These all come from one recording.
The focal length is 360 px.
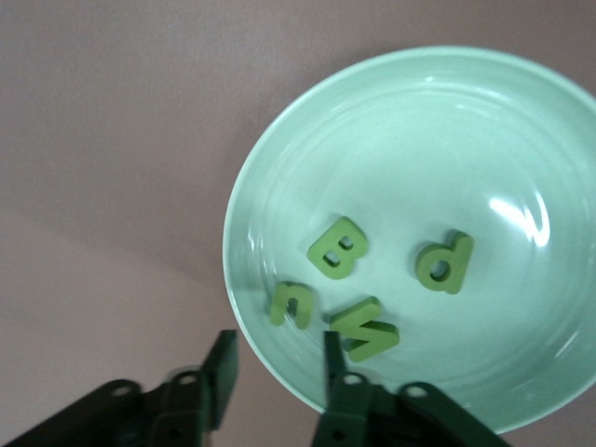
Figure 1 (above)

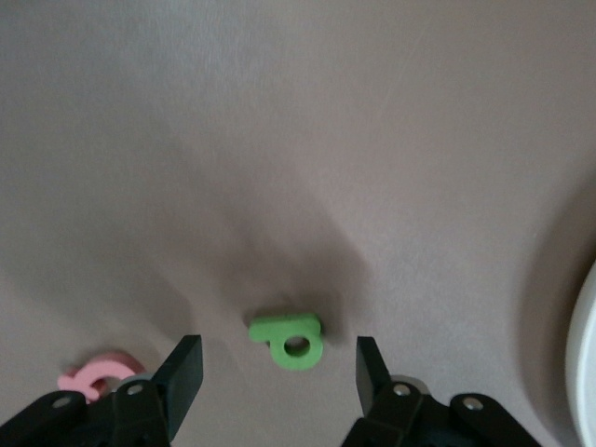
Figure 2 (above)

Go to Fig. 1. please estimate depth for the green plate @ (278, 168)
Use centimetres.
The camera is separated from the green plate @ (278, 168) by 18.7 centimetres.
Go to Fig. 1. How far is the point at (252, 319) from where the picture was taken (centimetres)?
The range from the camera to the point at (252, 319) is 20.2 centimetres.
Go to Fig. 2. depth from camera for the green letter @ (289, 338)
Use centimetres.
Measured from the camera, the green letter @ (289, 338) is 16.5 centimetres away.
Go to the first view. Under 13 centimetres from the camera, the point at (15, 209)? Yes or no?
No
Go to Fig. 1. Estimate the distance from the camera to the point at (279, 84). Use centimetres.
The depth at the point at (279, 84) is 18.8 centimetres.
